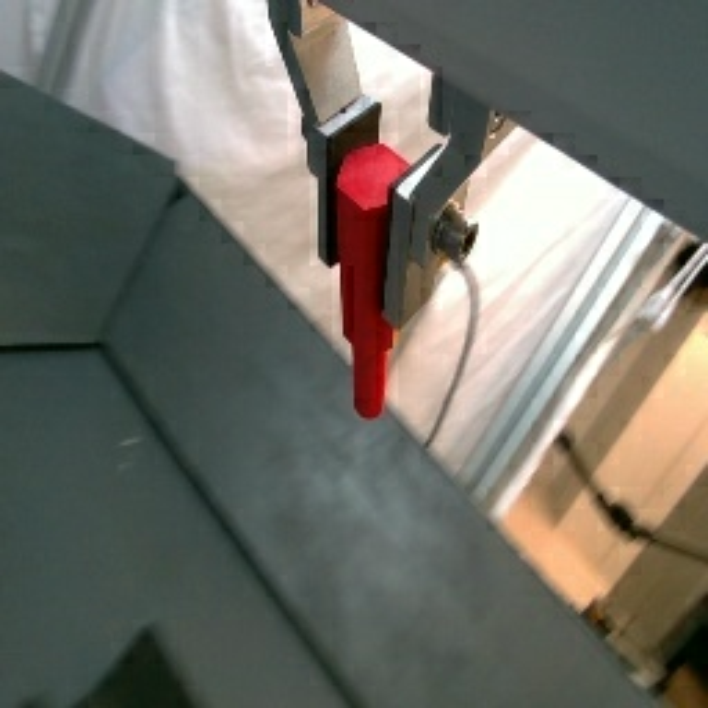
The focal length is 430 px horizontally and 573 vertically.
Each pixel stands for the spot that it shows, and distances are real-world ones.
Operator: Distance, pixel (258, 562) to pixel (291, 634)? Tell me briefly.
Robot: Going straight from pixel (258, 562) to pixel (291, 634) covers 6.2 cm.
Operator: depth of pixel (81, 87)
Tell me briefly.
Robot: The depth of pixel (81, 87) is 77.7 cm.
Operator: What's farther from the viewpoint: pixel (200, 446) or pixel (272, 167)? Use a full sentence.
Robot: Of pixel (200, 446) and pixel (272, 167), the camera is farther from pixel (272, 167).
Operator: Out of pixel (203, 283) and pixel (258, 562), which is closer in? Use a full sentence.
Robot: Between pixel (203, 283) and pixel (258, 562), the one that comes first in depth is pixel (258, 562).
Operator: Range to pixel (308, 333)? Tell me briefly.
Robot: The camera is separated from pixel (308, 333) by 54.9 cm.
